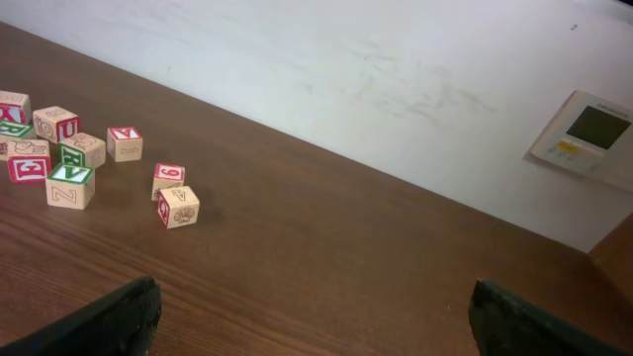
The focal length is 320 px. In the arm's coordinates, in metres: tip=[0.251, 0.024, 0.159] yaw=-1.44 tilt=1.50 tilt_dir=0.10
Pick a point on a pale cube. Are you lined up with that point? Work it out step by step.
Pale cube: at (179, 207)
Going straight down, the gripper lands: below the picture
Offset right in the picture: about -0.092 m
Offset up in the picture: about 0.199 m
Picture right, in the arm's axes = (cos(yaw), sin(yaw)) = (cos(-1.44), sin(-1.44)) = (0.130, -0.991)
Picture up, in the arm's axes = (-sin(yaw), cos(yaw)) = (0.991, 0.130)
Move = offset right * picture right + offset up * picture up = -0.092 * (0.130, -0.991) + 0.199 * (0.991, 0.130) = (0.185, 0.117) m
New position = tip + move = (0.251, 0.024) + (0.185, 0.117) = (0.436, 0.141) m
Length of the move = sqrt(0.185^2 + 0.117^2) = 0.219 m
Lined up (within 0.02 m)? 0.219 >= 0.02, so no
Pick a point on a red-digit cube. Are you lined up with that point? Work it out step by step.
Red-digit cube: at (170, 178)
Going straight down, the gripper lands: below the picture
Offset right in the picture: about -0.116 m
Offset up in the picture: about 0.237 m
Picture right, in the arm's axes = (cos(yaw), sin(yaw)) = (cos(-1.44), sin(-1.44)) = (0.130, -0.991)
Picture up, in the arm's axes = (-sin(yaw), cos(yaw)) = (0.991, 0.130)
Move = offset right * picture right + offset up * picture up = -0.116 * (0.130, -0.991) + 0.237 * (0.991, 0.130) = (0.220, 0.146) m
New position = tip + move = (0.251, 0.024) + (0.220, 0.146) = (0.471, 0.170) m
Length of the move = sqrt(0.220^2 + 0.146^2) = 0.264 m
Lined up (within 0.02 m)? 0.264 >= 0.02, so no
